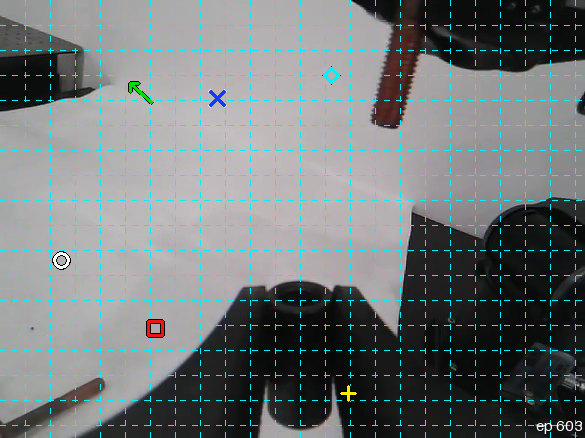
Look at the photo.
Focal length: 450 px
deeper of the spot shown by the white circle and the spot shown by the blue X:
the spot shown by the blue X
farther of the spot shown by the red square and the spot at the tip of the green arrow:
the spot at the tip of the green arrow
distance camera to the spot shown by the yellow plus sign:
0.09 m
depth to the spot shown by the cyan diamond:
0.69 m
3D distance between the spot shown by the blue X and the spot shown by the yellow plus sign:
0.72 m
